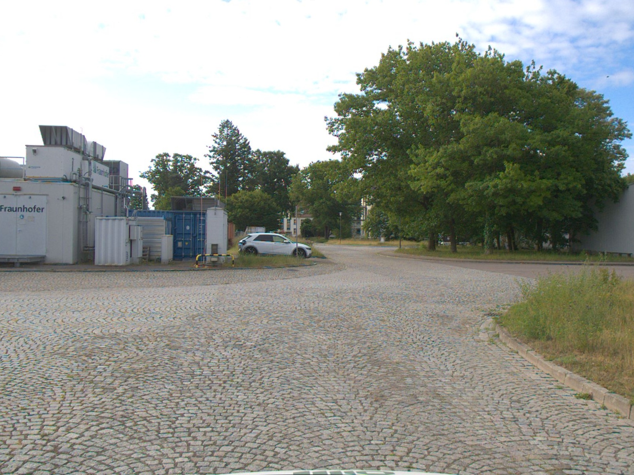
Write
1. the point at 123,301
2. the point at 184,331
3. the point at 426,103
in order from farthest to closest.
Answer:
the point at 426,103
the point at 123,301
the point at 184,331

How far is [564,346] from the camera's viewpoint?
9206mm

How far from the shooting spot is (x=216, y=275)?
27077mm

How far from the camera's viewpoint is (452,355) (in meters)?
9.19

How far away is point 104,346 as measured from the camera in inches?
341

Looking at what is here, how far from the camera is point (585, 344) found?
29.7 feet

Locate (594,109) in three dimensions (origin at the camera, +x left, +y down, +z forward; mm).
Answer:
(-22253, -9771, 51416)

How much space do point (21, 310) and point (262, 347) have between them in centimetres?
573

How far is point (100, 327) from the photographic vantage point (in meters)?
10.3

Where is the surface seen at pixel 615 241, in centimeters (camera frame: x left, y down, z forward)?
(-2207, 27, 4760)

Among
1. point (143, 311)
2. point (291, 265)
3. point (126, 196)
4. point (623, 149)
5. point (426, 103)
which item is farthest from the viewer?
point (623, 149)

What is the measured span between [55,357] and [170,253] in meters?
23.3

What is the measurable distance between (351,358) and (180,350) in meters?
2.32

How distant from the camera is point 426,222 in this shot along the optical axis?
4962 centimetres

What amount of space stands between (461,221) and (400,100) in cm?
1244

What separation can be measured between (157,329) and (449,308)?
316 inches

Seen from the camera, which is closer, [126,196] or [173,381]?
[173,381]

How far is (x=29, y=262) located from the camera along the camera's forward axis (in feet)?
86.0

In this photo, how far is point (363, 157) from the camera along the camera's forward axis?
164 feet

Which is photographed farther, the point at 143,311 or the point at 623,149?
the point at 623,149

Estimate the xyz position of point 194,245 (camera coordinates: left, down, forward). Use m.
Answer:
(6.62, 0.42, 34.59)

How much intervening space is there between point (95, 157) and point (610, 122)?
38.1 metres
